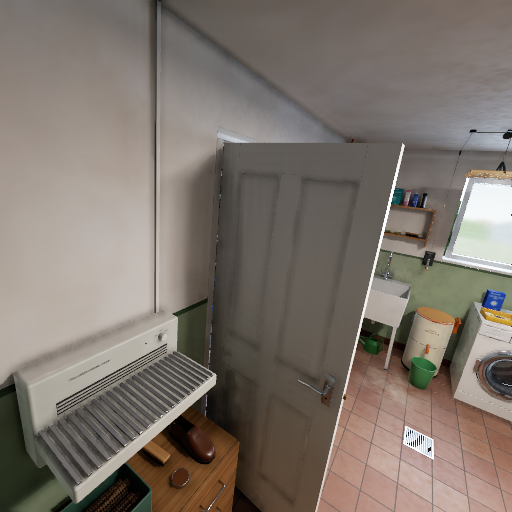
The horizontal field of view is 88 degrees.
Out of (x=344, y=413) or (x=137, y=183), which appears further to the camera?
(x=344, y=413)

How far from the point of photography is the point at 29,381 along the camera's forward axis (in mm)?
720

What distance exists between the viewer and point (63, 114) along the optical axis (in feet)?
2.343

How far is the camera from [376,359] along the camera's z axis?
3060 mm

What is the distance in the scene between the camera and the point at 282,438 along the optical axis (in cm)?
134.0

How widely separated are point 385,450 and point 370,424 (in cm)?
21.9

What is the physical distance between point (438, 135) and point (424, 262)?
1.407m

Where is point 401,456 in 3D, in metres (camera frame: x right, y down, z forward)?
(1.071, 1.476, 1.947)

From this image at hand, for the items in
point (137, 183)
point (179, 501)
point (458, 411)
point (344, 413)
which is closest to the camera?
point (137, 183)

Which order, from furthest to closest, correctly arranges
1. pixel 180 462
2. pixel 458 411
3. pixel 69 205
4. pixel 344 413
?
pixel 458 411, pixel 344 413, pixel 180 462, pixel 69 205

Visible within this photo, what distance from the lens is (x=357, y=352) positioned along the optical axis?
10.350 ft

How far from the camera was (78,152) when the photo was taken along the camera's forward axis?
0.764m

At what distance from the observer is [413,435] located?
2.126 m

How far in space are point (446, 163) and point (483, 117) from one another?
1.289 m

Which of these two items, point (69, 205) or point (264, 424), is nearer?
point (69, 205)

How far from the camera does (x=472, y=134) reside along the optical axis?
2.026 metres

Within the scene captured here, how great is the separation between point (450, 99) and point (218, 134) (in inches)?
48.56

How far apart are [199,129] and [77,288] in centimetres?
76.9

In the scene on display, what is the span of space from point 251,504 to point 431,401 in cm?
194.7

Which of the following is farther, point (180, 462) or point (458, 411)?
point (458, 411)

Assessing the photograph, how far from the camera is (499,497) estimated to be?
5.718 feet

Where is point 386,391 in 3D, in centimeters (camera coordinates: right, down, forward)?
(127.2, 132.1, 257.7)

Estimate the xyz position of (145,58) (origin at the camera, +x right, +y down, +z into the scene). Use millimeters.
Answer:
(-360, -644, 862)
